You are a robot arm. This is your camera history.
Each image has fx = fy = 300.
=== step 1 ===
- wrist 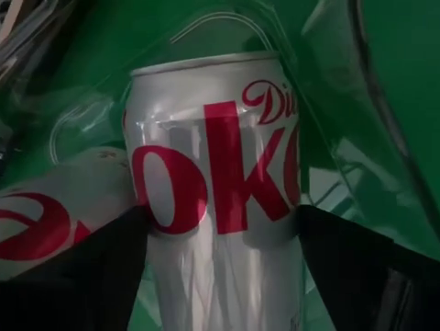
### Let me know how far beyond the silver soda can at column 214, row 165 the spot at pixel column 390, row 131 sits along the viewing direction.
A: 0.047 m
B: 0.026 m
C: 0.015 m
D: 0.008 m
A

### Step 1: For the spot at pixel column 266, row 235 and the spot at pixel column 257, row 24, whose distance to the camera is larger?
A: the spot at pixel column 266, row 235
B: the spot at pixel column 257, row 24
B

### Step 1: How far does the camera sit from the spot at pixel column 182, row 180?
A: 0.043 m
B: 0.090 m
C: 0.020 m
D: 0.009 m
B

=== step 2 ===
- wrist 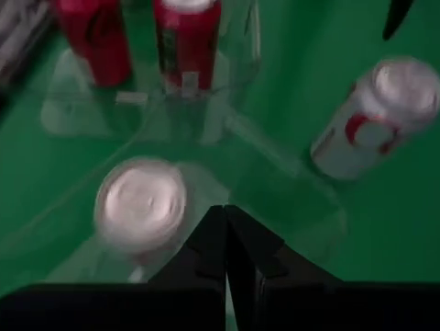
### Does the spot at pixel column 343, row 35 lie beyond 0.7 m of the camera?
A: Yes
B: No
B

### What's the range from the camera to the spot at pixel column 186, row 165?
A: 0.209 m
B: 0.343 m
B

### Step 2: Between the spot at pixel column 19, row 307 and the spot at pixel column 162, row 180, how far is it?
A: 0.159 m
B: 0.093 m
A

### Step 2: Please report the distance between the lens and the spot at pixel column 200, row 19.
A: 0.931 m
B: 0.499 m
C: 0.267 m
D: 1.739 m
C

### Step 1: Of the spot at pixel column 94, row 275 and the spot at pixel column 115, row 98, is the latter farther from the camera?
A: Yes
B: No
A

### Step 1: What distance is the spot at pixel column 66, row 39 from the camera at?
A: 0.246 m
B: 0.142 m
B

